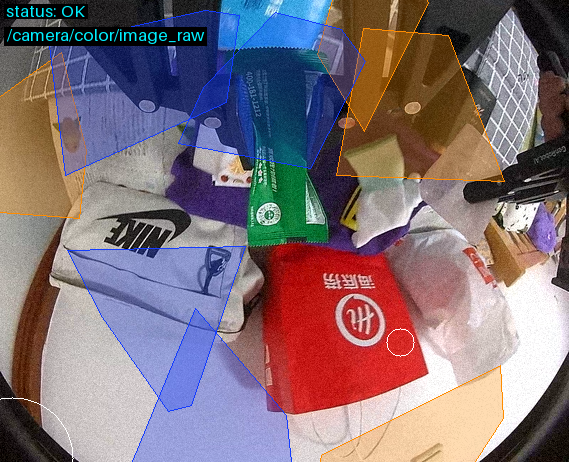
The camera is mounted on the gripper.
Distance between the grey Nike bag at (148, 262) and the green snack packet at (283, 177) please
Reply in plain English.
Looks like 21.4 cm.
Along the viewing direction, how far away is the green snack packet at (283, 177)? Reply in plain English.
I'd say 12.3 cm.
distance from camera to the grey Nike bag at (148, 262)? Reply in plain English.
23.4 cm from the camera.
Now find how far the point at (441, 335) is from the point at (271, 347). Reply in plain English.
I'd say 31.7 cm.
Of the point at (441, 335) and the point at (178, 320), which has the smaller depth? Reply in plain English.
The point at (178, 320) is closer.
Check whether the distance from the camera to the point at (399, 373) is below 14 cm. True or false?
False.
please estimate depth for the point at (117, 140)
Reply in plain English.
22.3 cm, roughly.
